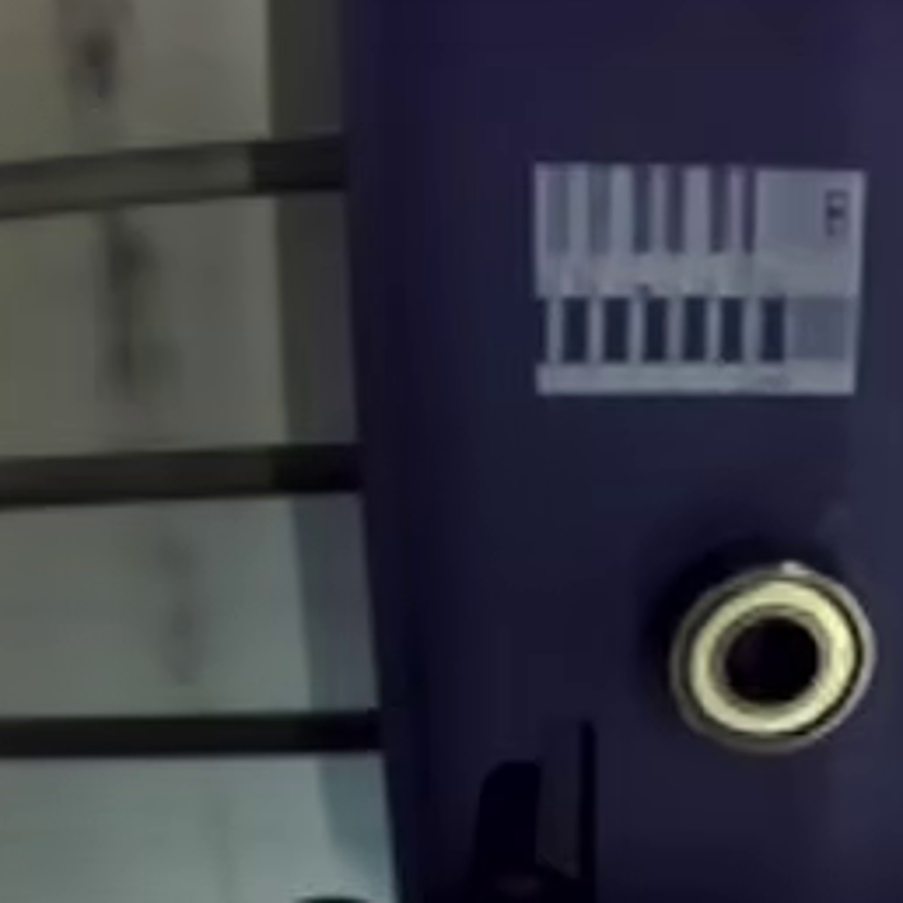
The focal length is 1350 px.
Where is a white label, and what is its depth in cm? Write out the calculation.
Location: (691, 253)
Opposite edges: (537, 280), (859, 280)
Span in pixels = 859 - 537 = 322 px
True span: about 5.0 cm
Distance = focal length * true span / span in pixels = 1350 * 5.0 / 322 = 21.0 cm
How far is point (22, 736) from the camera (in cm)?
24.0
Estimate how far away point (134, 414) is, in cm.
20.9
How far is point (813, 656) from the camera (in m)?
0.221
